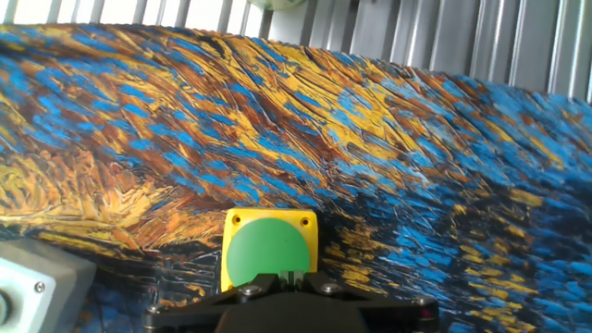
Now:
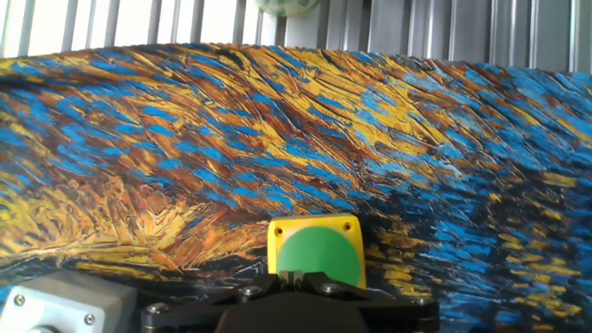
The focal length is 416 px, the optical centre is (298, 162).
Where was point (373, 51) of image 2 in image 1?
[355, 53]
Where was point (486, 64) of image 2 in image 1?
[465, 77]
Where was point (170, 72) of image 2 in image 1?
[151, 53]
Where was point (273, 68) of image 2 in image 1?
[254, 60]
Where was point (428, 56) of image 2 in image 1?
[409, 64]
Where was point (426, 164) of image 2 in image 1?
[395, 169]
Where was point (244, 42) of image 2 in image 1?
[228, 31]
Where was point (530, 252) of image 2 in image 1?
[490, 267]
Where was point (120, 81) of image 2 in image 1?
[101, 57]
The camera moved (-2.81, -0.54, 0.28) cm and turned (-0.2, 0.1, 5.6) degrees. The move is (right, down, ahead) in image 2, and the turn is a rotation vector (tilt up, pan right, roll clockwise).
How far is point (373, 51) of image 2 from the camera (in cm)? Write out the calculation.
Same point in image 1: (355, 53)
Lens distortion: small
Without the rotation = (355, 53) rotated by (0.2, -0.1, -5.6) degrees = (343, 46)
Parallax in x = 343 - 373 = -30 px
Pixels from centre = 343 - 298 = 45 px
Depth = (focal length · move right - pixels from centre · move ahead) / parallax = (416 · (-2.81) - 45 · 0.28) / (-30) = (-1168.96 - 12.6) / (-30) = -1181.56 / (-30) = 39.4 cm
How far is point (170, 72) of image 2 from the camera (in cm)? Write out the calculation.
Same point in image 1: (151, 53)
Lens distortion: small
Without the rotation = (151, 53) rotated by (0.2, -0.1, -5.6) degrees = (140, 66)
Parallax in x = 140 - 170 = -30 px
Pixels from centre = 140 - 298 = -158 px
Depth = (focal length · move right - pixels from centre · move ahead) / parallax = (416 · (-2.81) - (-158) · 0.28) / (-30) = (-1168.96 - (-44.24)) / (-30) = -1124.72 / (-30) = 37.5 cm
